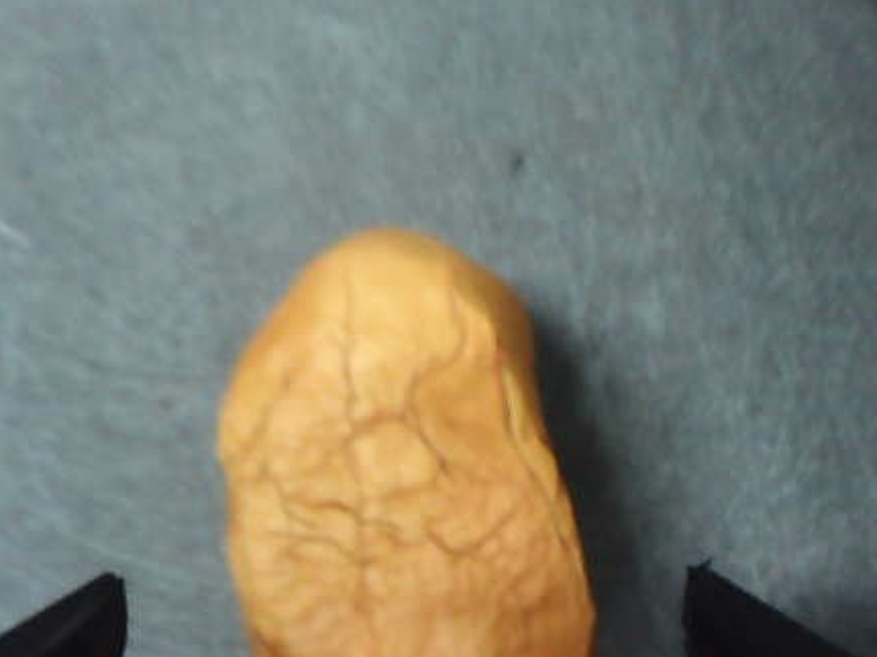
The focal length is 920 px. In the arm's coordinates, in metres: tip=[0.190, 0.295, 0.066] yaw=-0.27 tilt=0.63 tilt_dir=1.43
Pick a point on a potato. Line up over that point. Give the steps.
Potato: at (398, 547)
Going straight down, the gripper lands at: (411, 601)
Gap right in the image ≈ -0.001 m
Gap up in the image ≈ 0.006 m
Image right, in the arm's axes = (cos(yaw), sin(yaw)) = (cos(-0.27), sin(-0.27)) = (0.964, -0.267)
Image up, in the arm's axes = (-sin(yaw), cos(yaw)) = (0.267, 0.964)
Move = gap right × image right + gap up × image up = -0.001 × (0.964, -0.267) + 0.006 × (0.267, 0.964) = (0.001, 0.006) m
Goal = tip + move = (0.190, 0.295) + (0.001, 0.006) = (0.191, 0.301) m
Length of the move = √(0.001² + 0.006²) = 0.006 m
Lined up to begin with (within 0.02 m)? 0.006 < 0.02, so yes
